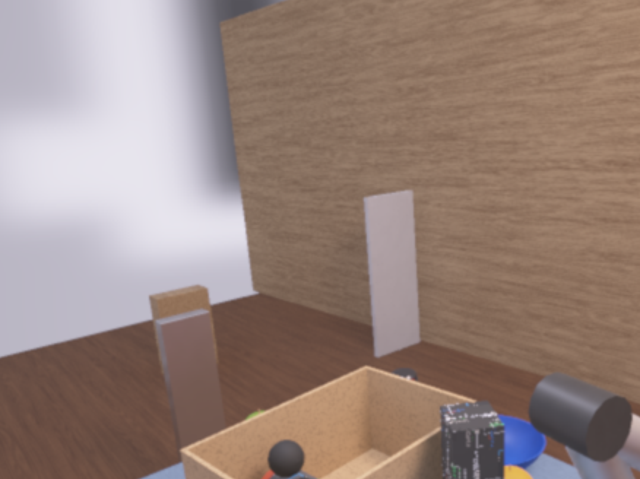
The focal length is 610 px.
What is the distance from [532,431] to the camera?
3.471 ft

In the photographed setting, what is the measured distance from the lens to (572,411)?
0.58 metres

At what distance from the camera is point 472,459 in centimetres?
76.1

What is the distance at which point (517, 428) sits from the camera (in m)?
1.09

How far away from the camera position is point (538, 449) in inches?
39.98
